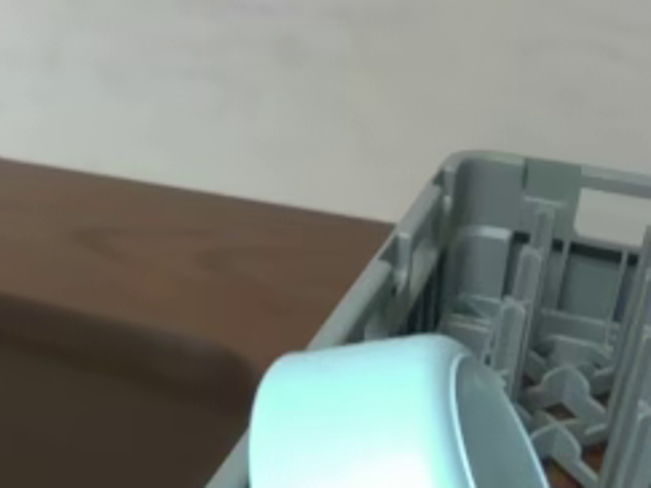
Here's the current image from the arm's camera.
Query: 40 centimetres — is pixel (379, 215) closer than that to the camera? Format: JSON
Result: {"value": false}
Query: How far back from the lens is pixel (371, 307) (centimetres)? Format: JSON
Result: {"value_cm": 32.3}
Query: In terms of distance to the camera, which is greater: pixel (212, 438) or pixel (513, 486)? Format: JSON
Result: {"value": "pixel (212, 438)"}
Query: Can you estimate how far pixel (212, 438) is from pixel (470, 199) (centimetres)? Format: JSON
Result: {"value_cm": 19.4}
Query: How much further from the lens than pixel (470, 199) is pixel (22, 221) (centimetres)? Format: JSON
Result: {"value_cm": 12.3}
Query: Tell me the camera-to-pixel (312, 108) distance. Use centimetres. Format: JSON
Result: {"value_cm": 62.1}
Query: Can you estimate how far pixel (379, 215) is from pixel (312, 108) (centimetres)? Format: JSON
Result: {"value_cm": 8.9}
